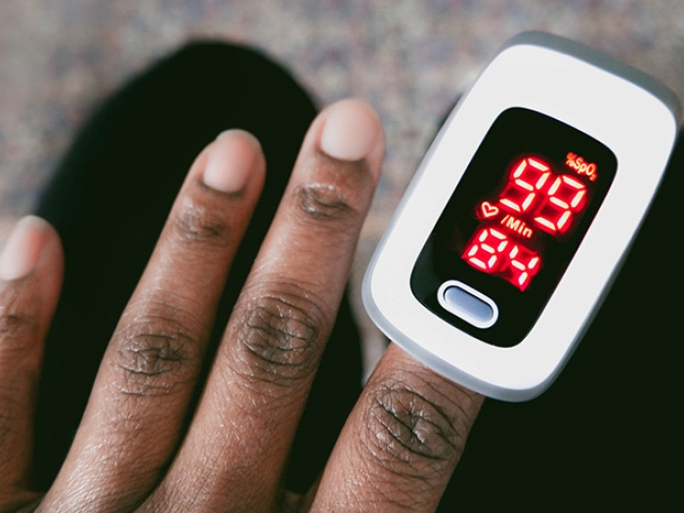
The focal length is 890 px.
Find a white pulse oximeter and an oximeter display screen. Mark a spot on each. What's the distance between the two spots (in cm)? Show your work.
White pulse oximeter: pixel (521, 215), depth ≈ 14.5 cm
Oximeter display screen: pixel (513, 224), depth ≈ 14.5 cm
Difference across the image ≈ 0.2 cm
Depth difference = 14.5 − 14.5 = 0.0 cm
Distance = √(difference across the image² + depth difference²) = √(0.2² + 0.0²) = 0.2 cm
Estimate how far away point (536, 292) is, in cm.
14.4
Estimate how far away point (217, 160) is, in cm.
17.0
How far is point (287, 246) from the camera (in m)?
0.167
